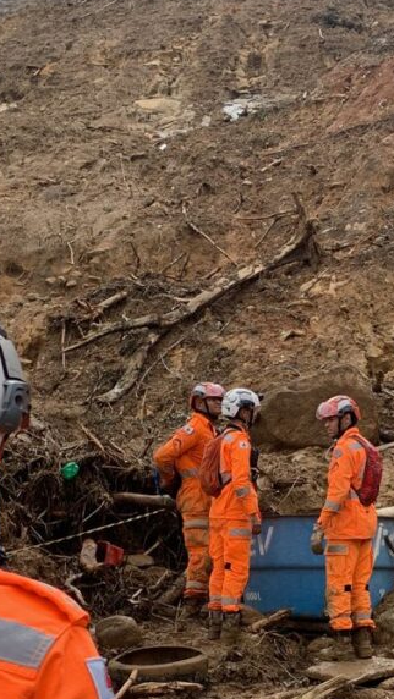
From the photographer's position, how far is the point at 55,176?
20179 millimetres

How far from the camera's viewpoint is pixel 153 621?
9067 mm

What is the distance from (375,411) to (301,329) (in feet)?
10.8

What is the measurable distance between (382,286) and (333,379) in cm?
434

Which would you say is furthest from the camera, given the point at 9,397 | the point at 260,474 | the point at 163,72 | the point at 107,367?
the point at 163,72

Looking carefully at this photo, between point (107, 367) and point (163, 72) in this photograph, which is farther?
point (163, 72)

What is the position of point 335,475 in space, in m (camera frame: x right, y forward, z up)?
(0.96, 8.17, -0.87)

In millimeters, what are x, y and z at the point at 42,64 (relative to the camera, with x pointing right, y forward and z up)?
(-3005, 24821, 5524)

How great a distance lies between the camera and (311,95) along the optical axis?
859 inches

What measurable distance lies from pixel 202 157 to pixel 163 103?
9.21 feet

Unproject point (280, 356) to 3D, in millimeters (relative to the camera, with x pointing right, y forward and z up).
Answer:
(1080, 15437, -96)

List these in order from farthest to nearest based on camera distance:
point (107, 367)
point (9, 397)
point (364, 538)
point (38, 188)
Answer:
point (38, 188) > point (107, 367) > point (364, 538) > point (9, 397)

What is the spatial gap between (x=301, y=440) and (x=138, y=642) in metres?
4.35

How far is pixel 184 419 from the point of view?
1436 cm

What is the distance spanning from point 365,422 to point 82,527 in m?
4.22

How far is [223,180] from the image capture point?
1966cm

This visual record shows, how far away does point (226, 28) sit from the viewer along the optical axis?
80.7ft

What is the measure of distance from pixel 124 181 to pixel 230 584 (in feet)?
40.3

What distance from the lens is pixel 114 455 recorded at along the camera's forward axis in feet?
33.3

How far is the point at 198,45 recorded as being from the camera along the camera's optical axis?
24.3m

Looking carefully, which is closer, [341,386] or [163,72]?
[341,386]

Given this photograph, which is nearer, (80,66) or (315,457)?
(315,457)

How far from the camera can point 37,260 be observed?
1799cm
